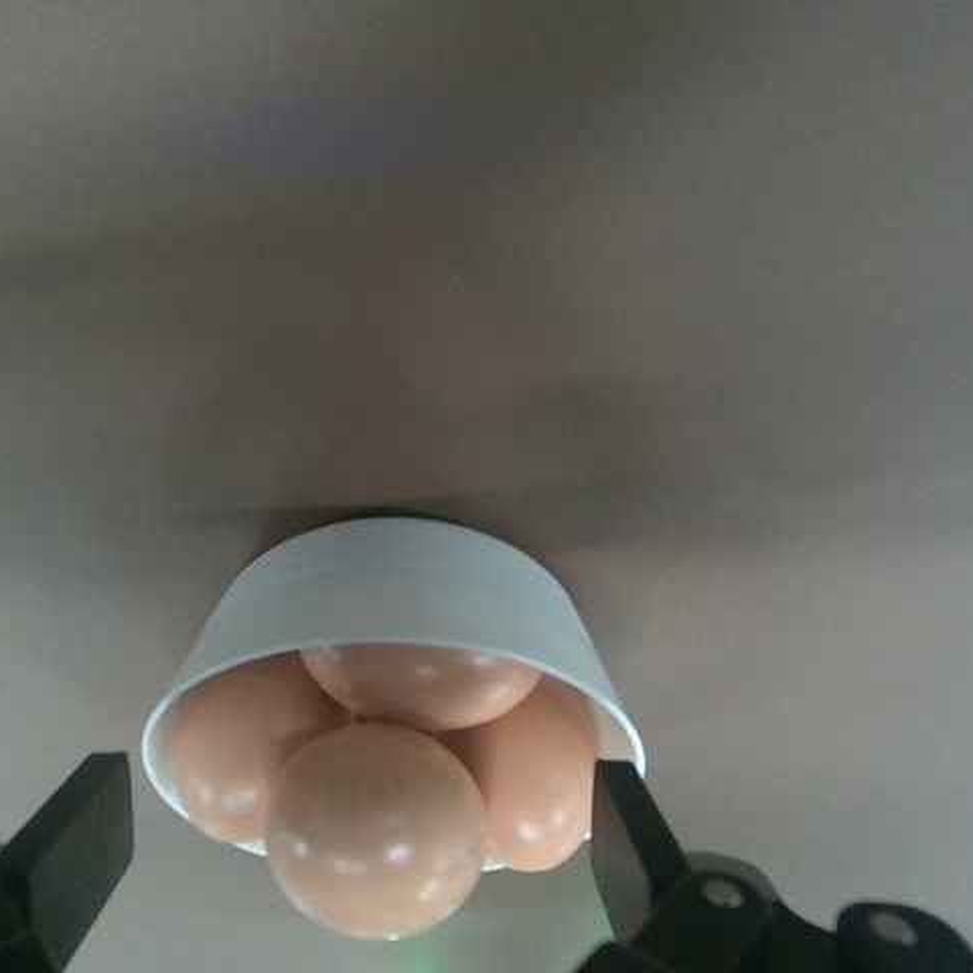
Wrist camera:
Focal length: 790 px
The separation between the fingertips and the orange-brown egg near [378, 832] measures 13 mm.
